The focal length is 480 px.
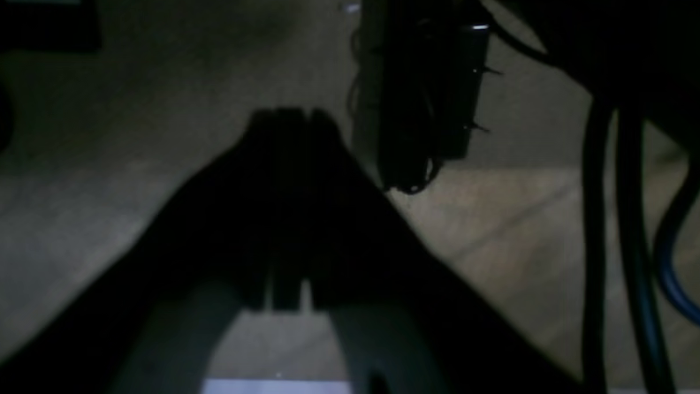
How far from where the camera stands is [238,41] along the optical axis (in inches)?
13.26

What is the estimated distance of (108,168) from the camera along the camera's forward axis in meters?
0.387

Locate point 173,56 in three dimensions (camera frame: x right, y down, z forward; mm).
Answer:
(-131, -104, 339)

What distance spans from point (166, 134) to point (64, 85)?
86mm

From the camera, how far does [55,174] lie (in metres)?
0.385

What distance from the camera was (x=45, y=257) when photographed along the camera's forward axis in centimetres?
43.7

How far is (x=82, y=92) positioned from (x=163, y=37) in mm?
82

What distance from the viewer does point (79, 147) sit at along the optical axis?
37.2 cm

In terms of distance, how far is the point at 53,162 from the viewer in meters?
0.378

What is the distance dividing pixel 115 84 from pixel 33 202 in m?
0.151

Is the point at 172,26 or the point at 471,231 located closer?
the point at 172,26

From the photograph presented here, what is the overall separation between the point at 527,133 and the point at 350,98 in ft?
0.471

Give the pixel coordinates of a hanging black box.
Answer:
(431,86)

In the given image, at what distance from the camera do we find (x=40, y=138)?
36.4 centimetres

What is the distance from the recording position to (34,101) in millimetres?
346

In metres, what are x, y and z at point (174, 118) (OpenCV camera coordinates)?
(-0.140, -0.063, 0.366)
